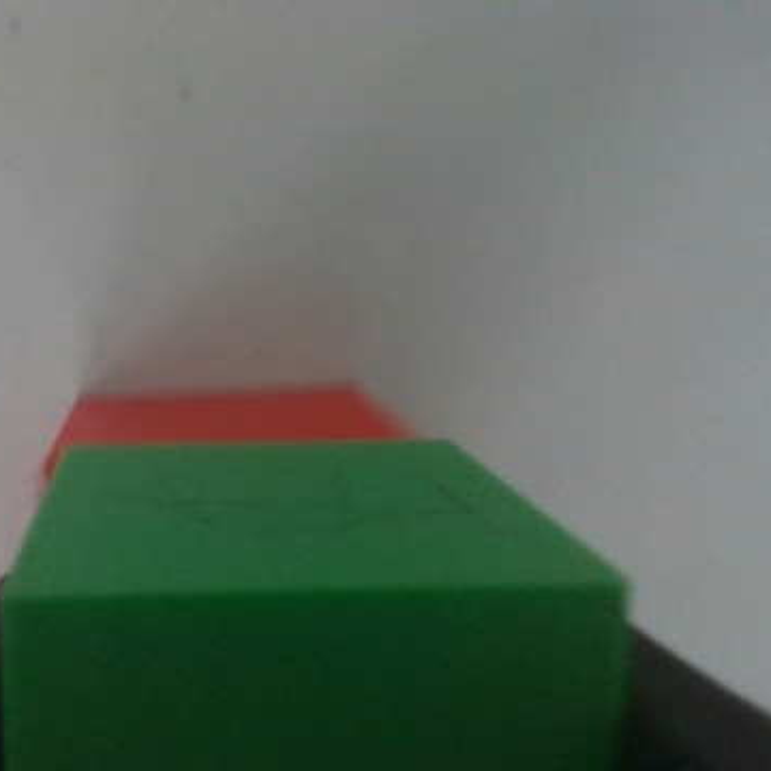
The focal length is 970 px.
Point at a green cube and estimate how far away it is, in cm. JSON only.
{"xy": [307, 590], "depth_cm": 8.5}
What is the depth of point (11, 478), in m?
0.172
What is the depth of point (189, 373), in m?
0.171
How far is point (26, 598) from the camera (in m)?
0.086
